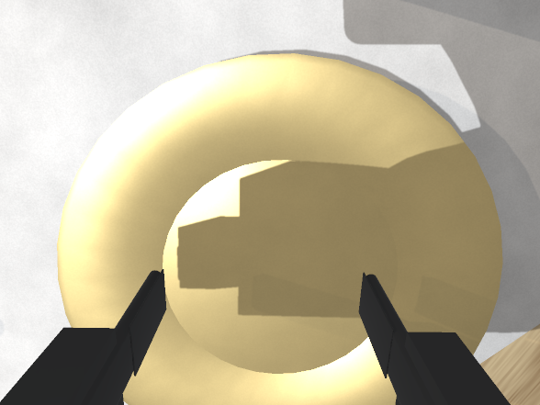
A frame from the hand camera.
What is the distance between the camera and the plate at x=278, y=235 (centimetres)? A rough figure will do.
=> The depth is 17 cm.
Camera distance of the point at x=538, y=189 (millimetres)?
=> Roughly 171 mm.
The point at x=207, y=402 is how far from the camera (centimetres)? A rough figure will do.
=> The camera is 19 cm from the point at x=207, y=402.
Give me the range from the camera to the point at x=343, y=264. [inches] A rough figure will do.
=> 7 in from the camera.
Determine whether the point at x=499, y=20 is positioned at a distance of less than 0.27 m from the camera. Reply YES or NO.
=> YES
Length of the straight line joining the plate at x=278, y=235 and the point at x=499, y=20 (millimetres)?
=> Best guess: 135 mm.
